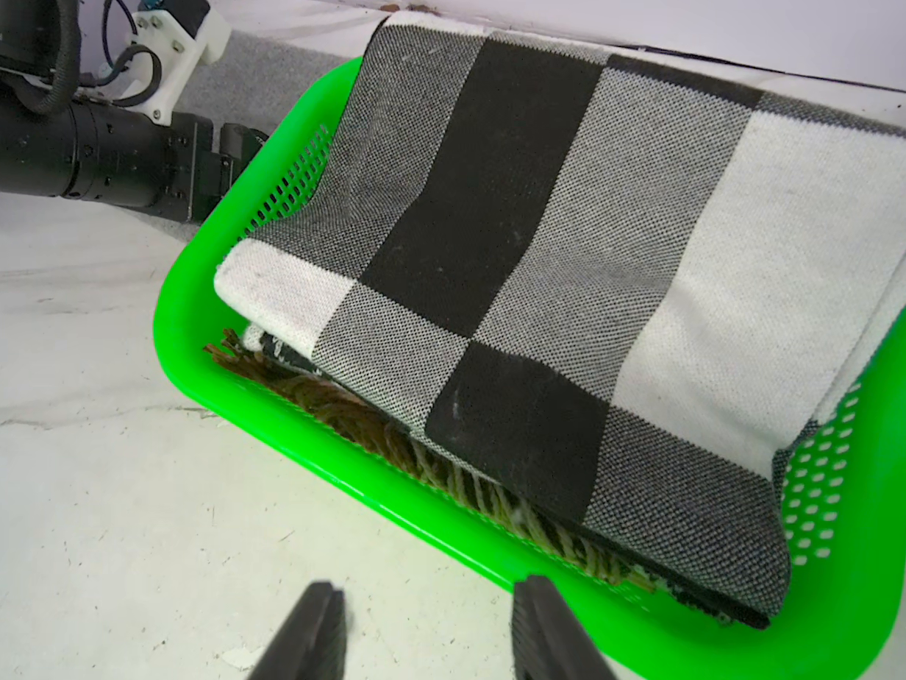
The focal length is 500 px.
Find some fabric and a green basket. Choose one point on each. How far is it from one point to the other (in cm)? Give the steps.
Fabric: pixel (590, 257), depth ≈ 27.3 cm
Green basket: pixel (737, 668), depth ≈ 18.0 cm
Difference across the image ≈ 15.3 cm
Depth difference = 27.3 - 18.0 = 9.3 cm
Straight-line distance = √(difference across the image² + depth difference²) = √(15.3² + 9.3²) = 17.9 cm
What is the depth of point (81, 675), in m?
0.307
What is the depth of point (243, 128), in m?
0.367
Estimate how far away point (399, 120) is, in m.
0.328
